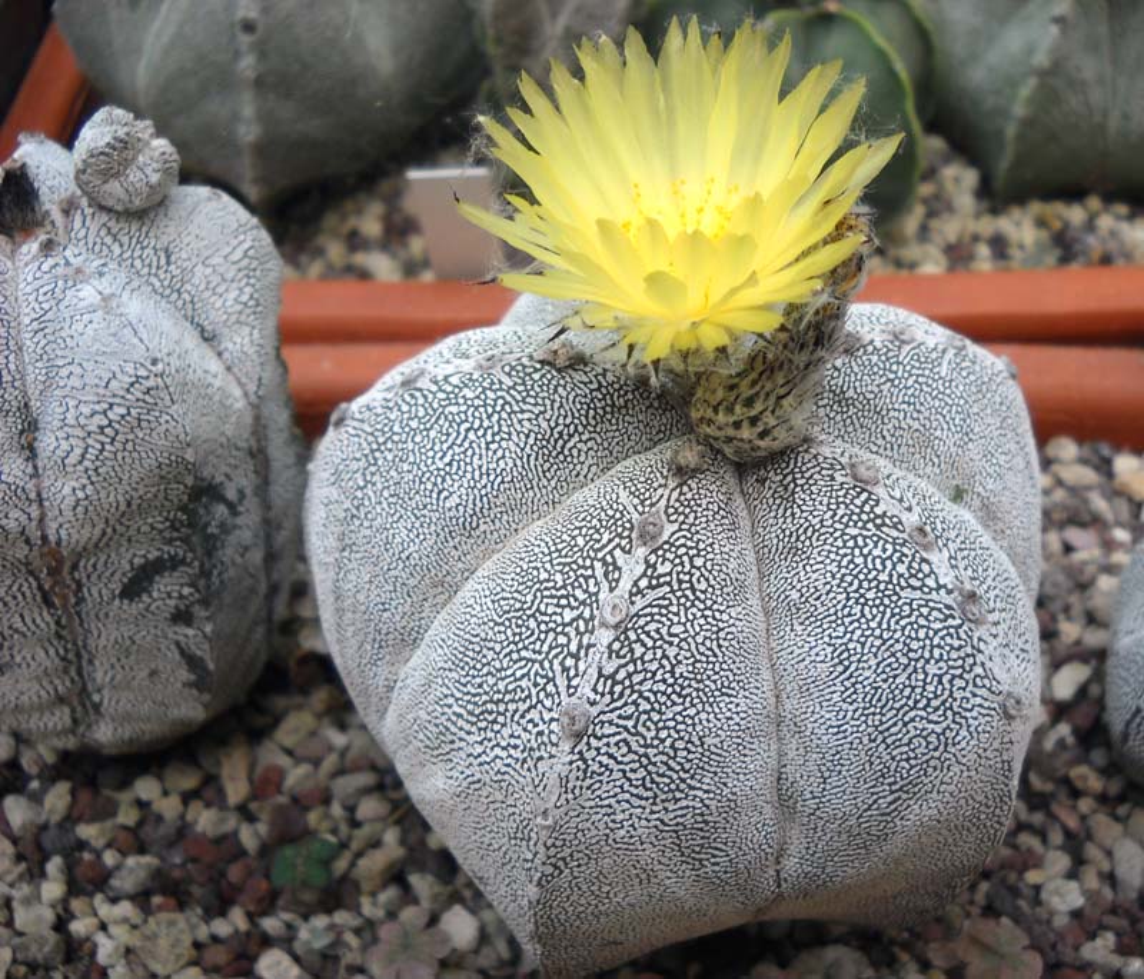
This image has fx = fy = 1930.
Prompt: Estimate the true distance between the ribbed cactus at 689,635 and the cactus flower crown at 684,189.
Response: around 56 mm

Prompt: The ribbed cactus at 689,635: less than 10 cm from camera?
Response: no

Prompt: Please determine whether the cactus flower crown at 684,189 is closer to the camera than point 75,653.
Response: yes

